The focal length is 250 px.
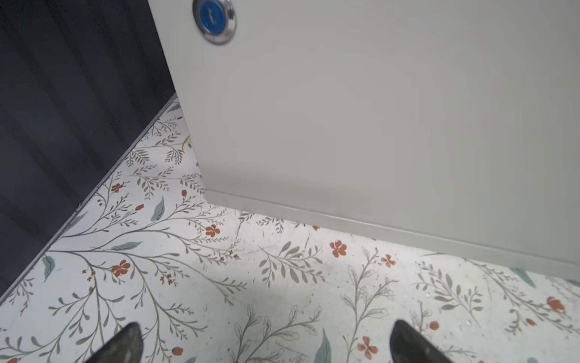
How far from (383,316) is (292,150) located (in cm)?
14.6

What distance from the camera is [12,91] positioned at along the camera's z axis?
22.8 centimetres

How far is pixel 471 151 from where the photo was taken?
6.84 inches

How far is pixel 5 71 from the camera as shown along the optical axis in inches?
8.67

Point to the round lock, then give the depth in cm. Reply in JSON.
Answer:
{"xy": [215, 14], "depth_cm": 14.3}

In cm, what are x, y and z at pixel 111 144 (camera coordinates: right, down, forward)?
(-27.5, -5.4, 36.1)

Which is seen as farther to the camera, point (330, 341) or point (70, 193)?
point (70, 193)

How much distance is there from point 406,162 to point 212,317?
189mm

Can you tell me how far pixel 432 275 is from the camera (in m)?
0.23

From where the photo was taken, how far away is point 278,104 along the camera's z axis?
0.18 meters

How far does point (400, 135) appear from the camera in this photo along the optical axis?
0.17 metres

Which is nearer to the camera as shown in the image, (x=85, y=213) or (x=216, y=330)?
(x=216, y=330)

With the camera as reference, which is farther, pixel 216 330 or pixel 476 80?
pixel 216 330

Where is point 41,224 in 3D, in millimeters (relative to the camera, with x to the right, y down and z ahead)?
(-292, 46, 263)

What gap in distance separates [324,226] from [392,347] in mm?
164

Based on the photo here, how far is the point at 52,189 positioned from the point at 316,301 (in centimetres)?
32.8

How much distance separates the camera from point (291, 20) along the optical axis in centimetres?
14.0

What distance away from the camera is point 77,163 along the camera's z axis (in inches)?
12.01
